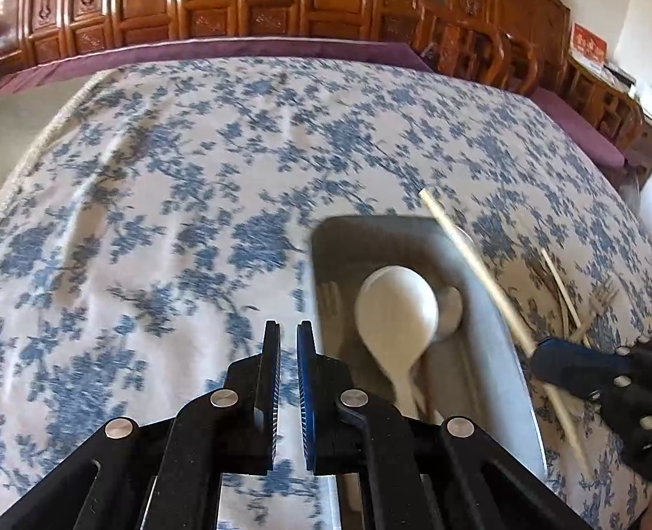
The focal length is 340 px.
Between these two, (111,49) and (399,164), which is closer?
(399,164)

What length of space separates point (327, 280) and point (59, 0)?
1.512 m

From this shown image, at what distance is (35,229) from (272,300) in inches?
9.85

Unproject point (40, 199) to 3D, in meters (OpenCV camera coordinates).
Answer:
(-0.305, -0.068, 0.266)

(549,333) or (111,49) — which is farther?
(111,49)

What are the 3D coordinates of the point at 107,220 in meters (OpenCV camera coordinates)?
(-0.199, -0.039, 0.264)

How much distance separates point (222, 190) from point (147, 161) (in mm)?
102

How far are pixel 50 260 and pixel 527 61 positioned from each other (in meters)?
1.103

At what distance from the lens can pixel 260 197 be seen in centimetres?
30.8

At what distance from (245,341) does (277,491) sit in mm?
102

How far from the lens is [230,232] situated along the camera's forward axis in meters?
0.277

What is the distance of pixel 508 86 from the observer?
79.6 cm

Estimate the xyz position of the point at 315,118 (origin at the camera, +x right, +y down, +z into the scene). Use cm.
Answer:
(-1.1, -18.9, 41.4)

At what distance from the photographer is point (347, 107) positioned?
0.448 meters

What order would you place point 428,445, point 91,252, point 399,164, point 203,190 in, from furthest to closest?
point 399,164, point 203,190, point 91,252, point 428,445

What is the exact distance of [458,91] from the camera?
581 millimetres

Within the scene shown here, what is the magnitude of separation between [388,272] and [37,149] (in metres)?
0.463

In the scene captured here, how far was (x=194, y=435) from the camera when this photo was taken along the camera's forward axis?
6.6 cm

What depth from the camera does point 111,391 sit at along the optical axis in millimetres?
179

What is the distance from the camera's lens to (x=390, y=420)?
75mm

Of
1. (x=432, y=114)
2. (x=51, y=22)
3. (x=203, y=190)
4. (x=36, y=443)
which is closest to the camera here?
(x=36, y=443)

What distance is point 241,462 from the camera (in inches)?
2.66
